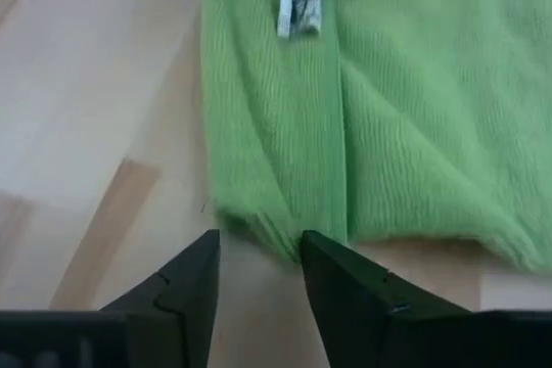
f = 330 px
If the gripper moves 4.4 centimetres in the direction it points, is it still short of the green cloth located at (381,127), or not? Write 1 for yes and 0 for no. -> 0
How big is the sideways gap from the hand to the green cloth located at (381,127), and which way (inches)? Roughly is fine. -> Just about 2 inches to the right.
